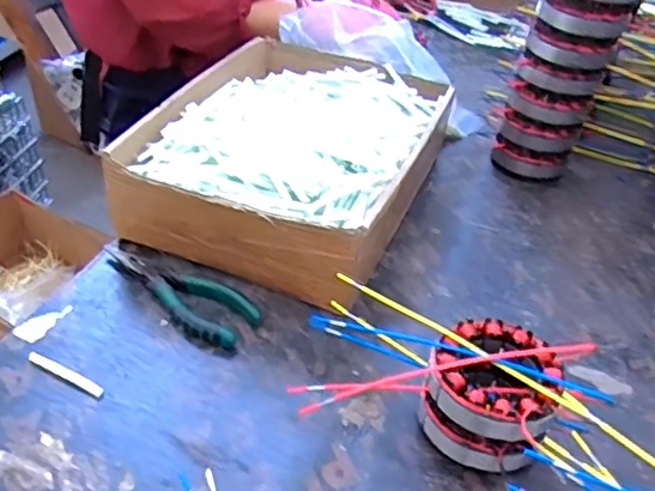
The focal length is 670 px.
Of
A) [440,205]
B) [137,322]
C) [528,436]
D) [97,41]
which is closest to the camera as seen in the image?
[528,436]

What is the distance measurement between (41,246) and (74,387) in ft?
2.416

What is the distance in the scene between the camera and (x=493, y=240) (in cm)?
66.7

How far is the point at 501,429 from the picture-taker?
425mm

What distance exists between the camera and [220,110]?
0.657 m

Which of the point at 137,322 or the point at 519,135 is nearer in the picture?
the point at 137,322

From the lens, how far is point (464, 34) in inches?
42.55

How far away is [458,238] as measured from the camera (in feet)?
2.188

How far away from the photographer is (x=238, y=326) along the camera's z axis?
53.7 centimetres

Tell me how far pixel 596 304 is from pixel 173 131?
16.16 inches

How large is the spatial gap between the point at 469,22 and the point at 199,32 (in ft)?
1.627

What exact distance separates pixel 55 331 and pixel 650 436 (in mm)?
451

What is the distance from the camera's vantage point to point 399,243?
648 millimetres

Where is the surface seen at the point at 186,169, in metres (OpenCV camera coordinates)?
(-0.124, -0.067, 0.583)

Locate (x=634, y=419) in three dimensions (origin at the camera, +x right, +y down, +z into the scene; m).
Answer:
(0.224, 0.128, 0.502)

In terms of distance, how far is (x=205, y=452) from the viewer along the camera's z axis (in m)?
0.448

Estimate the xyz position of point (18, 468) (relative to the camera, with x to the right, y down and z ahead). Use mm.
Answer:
(-200, 144, 423)

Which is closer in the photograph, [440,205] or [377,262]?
[377,262]

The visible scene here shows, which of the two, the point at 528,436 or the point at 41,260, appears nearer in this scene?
the point at 528,436

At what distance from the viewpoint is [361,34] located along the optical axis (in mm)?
751

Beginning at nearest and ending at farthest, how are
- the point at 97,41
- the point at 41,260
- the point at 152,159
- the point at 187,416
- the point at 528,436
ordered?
the point at 528,436 → the point at 187,416 → the point at 152,159 → the point at 97,41 → the point at 41,260

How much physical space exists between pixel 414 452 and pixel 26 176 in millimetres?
1080

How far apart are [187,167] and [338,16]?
30.0 cm
